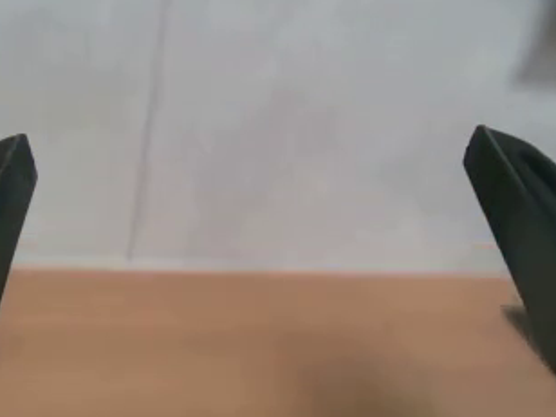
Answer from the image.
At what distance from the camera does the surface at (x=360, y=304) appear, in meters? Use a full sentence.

The surface at (x=360, y=304) appears at a camera distance of 0.828 m.

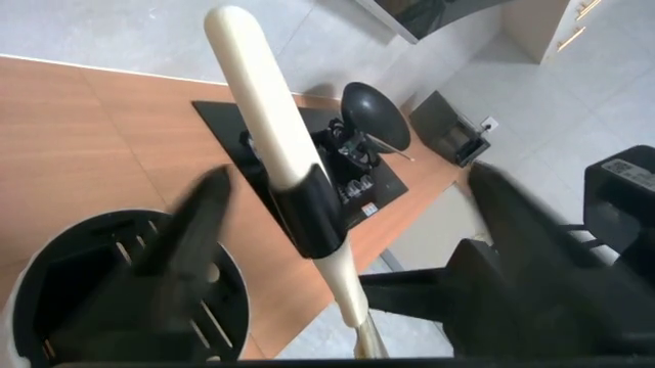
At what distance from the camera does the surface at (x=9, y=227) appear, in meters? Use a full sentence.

The surface at (x=9, y=227) appears at a camera distance of 0.344 m.

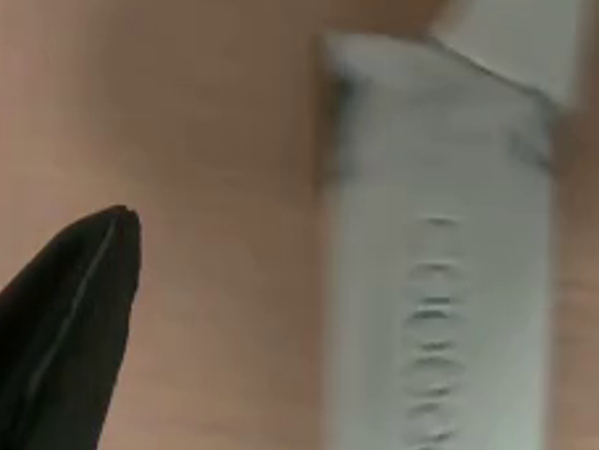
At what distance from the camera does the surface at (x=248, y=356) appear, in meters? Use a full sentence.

The surface at (x=248, y=356) appears at a camera distance of 0.198 m.

